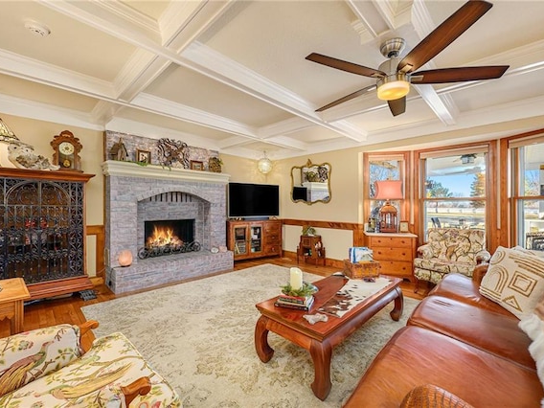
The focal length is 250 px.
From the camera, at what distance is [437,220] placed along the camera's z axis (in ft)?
13.7

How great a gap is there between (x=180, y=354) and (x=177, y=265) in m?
2.22

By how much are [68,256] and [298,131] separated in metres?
3.78

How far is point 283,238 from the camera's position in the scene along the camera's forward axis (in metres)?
6.03

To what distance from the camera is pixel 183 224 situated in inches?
198

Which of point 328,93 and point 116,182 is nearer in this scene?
point 328,93

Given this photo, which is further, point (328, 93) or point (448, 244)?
point (448, 244)

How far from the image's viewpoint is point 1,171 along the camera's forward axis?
2897 mm

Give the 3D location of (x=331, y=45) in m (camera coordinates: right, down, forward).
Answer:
(0.49, -1.29, 2.03)

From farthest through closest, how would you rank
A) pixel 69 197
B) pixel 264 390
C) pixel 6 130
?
pixel 69 197 → pixel 6 130 → pixel 264 390

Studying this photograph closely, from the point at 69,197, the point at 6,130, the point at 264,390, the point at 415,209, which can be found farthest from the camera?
the point at 415,209

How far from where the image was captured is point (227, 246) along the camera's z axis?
17.3 feet

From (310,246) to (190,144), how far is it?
3115 millimetres

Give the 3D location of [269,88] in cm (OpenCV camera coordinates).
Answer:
(-2, -124, 272)

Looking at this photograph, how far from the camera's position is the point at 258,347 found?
195cm

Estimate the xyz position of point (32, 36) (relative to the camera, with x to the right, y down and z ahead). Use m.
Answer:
(-1.93, -1.35, 2.15)

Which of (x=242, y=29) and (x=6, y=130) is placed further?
(x=6, y=130)

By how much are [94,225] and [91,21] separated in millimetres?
3010

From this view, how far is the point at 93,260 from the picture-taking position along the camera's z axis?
3923mm

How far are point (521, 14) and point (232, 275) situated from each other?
4.39 meters

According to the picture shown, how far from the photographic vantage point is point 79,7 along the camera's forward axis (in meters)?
1.69

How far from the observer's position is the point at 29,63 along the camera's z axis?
98.3 inches

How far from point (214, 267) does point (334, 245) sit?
237 cm
